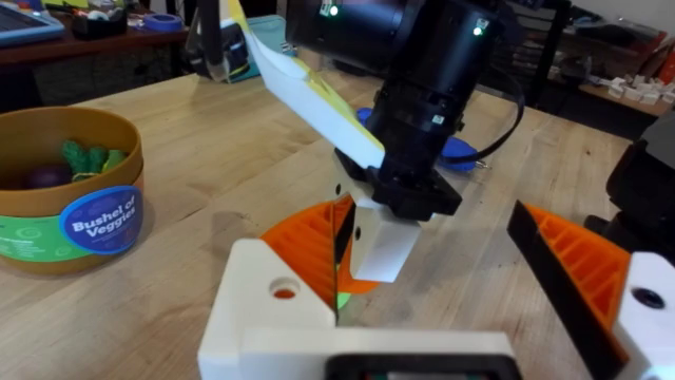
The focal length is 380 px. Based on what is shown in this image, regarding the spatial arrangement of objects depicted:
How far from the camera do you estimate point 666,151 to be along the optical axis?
32.7 centimetres

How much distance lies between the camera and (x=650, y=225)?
1.165ft

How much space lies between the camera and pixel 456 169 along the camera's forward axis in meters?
0.552

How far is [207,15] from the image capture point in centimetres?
18.8
